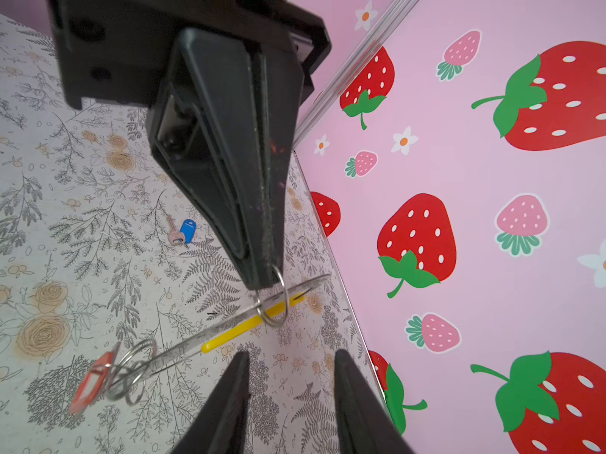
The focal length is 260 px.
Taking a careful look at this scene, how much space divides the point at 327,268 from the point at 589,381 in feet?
1.44

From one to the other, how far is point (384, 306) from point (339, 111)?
1.759ft

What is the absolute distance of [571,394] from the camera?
0.39 m

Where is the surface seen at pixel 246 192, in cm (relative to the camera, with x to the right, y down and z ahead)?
(-2.0, -1.1, 8.6)

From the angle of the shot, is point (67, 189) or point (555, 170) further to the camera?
point (555, 170)

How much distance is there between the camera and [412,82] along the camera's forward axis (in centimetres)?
62.1

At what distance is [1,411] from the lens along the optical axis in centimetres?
21.1

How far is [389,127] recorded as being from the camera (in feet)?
2.12

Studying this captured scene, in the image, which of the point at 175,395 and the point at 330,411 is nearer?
the point at 175,395

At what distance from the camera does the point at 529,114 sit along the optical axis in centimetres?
46.0

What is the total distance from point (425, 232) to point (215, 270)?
0.43 meters

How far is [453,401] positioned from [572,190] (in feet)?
1.25

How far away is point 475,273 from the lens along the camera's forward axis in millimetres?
484

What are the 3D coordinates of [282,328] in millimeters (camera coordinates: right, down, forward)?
(-37, 167, 451)

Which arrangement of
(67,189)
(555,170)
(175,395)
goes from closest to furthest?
(175,395), (67,189), (555,170)

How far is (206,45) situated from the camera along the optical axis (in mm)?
74

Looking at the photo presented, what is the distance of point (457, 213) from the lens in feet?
1.70
